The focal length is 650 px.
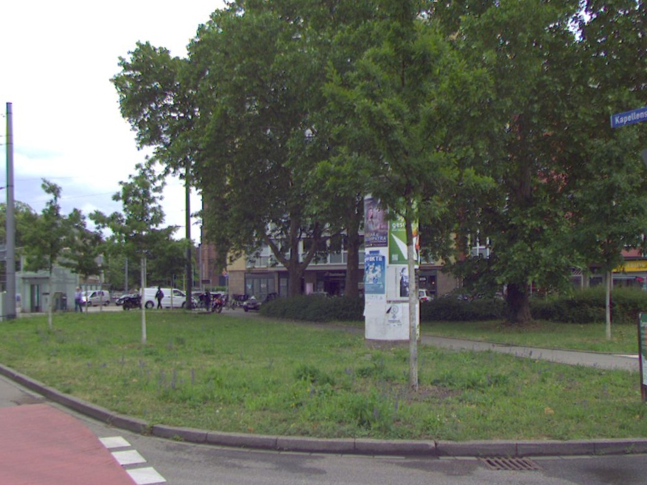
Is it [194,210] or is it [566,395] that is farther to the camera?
[194,210]

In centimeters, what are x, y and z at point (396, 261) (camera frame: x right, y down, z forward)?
(175, 46, 1580)

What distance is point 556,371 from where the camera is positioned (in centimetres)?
1155

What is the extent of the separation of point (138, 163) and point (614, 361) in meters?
12.2

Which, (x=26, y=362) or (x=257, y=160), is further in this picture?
(x=257, y=160)

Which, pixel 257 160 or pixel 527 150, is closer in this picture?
pixel 527 150

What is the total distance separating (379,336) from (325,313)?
15858 mm

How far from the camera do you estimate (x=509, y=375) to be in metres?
10.4

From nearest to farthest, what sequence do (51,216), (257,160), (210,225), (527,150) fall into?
(51,216)
(527,150)
(257,160)
(210,225)

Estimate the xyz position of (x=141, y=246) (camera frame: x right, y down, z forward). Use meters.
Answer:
(-4.82, 0.10, 16.95)

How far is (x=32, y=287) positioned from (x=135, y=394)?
147 feet

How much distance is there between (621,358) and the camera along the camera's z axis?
46.0 ft

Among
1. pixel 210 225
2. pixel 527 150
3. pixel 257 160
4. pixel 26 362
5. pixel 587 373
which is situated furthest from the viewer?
pixel 210 225

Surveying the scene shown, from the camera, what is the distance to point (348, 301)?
3220 cm

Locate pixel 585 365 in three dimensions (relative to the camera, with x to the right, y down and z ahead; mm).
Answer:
(5036, 2291, 12614)

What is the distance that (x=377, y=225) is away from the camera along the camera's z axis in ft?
52.5

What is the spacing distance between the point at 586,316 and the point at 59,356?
21648 mm

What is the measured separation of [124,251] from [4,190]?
17389 mm

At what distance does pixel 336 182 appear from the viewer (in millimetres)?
9629

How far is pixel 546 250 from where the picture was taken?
20910 millimetres

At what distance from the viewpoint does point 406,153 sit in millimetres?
8951

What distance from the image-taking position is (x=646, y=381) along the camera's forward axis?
808 centimetres

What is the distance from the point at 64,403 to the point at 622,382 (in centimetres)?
842
